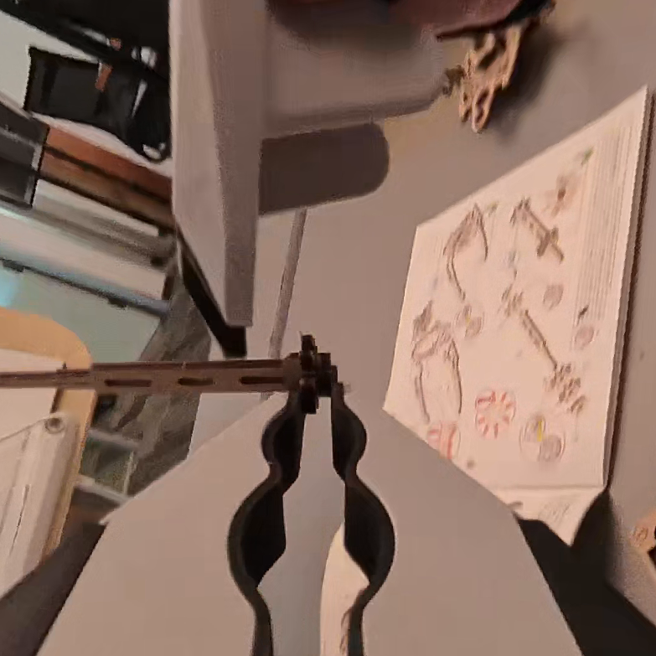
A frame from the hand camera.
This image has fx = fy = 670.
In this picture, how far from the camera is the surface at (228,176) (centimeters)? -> The surface at (228,176) lies at roughly 13.9 cm from the camera.
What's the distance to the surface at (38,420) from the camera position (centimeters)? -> The z-distance from the camera to the surface at (38,420) is 42.1 cm.
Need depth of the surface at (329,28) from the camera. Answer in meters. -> The camera is separated from the surface at (329,28) by 0.158 m.
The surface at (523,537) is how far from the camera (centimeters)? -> Measured from the camera, the surface at (523,537) is 8.9 cm away.
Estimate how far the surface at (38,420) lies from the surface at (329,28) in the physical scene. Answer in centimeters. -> The segment joining the surface at (329,28) and the surface at (38,420) has a length of 34.4 cm.
